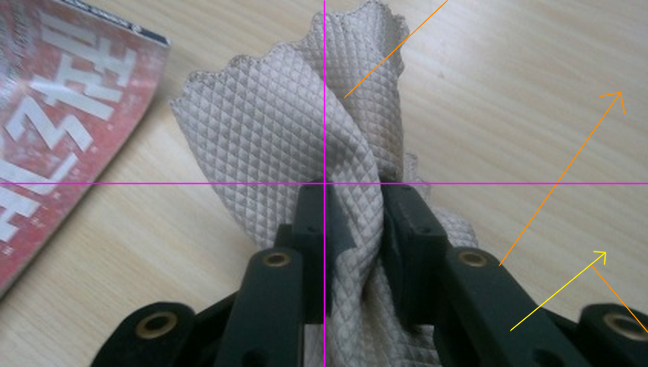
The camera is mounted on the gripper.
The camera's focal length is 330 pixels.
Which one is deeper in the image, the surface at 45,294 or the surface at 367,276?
The surface at 45,294.
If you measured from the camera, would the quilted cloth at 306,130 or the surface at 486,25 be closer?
The quilted cloth at 306,130.
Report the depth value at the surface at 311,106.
9.2 centimetres.
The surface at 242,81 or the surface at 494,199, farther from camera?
The surface at 494,199.
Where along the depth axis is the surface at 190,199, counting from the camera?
16.2 centimetres.
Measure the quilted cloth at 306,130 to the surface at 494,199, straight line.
12.6 centimetres.
